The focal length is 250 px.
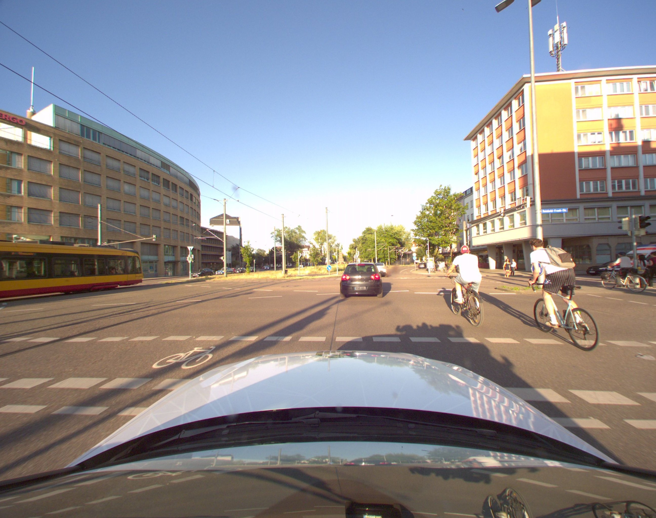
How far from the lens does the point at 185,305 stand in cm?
923

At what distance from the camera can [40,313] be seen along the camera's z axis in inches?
330

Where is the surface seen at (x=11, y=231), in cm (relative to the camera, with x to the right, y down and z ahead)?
(-4121, -337, 3152)

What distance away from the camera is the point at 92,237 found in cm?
3882

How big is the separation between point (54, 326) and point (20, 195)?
43669mm

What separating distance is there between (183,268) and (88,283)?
4656 cm

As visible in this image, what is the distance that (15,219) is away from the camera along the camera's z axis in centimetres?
3210

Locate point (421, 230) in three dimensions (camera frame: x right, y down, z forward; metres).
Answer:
(18.62, -5.62, 51.27)

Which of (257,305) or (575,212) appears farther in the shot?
(575,212)

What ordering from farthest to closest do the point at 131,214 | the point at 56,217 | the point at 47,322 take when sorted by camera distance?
the point at 131,214 > the point at 56,217 > the point at 47,322

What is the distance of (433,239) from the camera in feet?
132

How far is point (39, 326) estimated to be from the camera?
21.3 feet

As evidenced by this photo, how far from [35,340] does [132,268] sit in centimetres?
1954

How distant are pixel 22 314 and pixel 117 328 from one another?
589 centimetres

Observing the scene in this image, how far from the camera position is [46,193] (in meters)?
34.5

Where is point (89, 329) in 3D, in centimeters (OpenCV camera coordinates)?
(-601, 176, 607)

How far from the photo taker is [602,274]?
11093mm

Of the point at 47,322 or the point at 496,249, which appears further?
the point at 496,249

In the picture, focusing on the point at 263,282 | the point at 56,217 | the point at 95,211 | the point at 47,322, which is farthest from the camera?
the point at 95,211

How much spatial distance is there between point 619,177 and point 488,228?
13.7 meters

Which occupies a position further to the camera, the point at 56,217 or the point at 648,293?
the point at 56,217

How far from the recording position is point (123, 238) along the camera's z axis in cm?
4323

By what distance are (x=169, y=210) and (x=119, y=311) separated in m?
55.0
